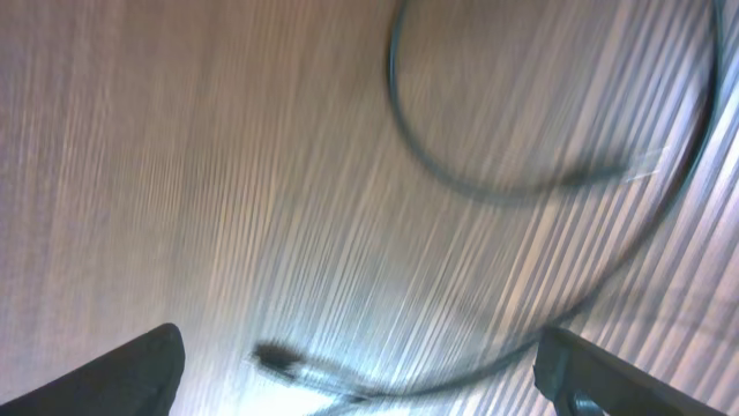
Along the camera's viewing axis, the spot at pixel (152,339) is 81mm out.
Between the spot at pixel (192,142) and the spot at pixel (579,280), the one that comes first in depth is the spot at pixel (579,280).
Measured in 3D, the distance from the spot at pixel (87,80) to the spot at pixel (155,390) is 192mm.
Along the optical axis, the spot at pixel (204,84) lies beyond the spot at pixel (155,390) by 104mm.
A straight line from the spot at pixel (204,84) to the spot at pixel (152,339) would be 142mm long.
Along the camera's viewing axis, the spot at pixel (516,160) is 160mm out.
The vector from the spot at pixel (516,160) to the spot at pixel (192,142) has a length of 158mm.
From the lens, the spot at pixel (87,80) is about 201mm away.
